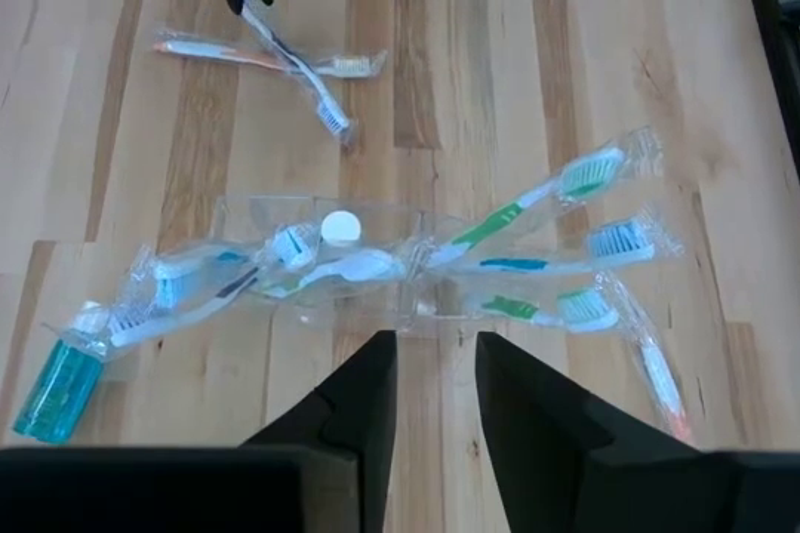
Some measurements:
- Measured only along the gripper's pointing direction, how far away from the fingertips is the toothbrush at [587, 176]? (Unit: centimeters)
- Close to 10.9 centimeters.
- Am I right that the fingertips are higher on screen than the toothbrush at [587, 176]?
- No.
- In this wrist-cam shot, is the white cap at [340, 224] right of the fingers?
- No
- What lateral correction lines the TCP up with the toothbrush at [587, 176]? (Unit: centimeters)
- About 7.3 centimeters right, I think.
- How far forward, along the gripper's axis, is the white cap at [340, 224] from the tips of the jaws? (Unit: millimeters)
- About 168 millimeters along the axis.
